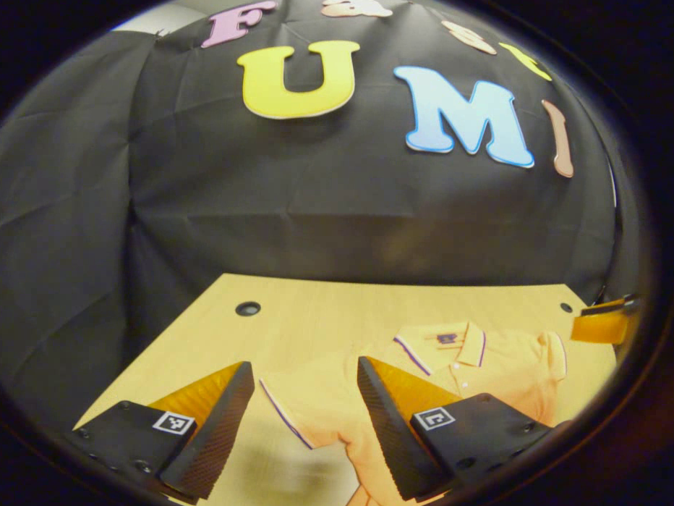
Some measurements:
Question: farther from camera: the table at 310,326 or pixel 246,237? Tell me briefly.
Answer: Pixel 246,237 is further away.

Question: farther from camera: pixel 476,145 or pixel 144,343? Tell me briefly.
Answer: Pixel 144,343 is further away.

Question: farther from camera: pixel 438,105 or pixel 168,137? Tell me briefly.
Answer: Pixel 168,137 is further away.

Question: What is the true 3D distance from pixel 240,207 to the table at 310,326, in centimetres? Tell me briefly.
Answer: It comes to 39.3 centimetres.

Question: How far away from the viewer does pixel 297,111 sit, in centimetres? Tell me briefly.
Answer: Roughly 48.5 centimetres from the viewpoint.

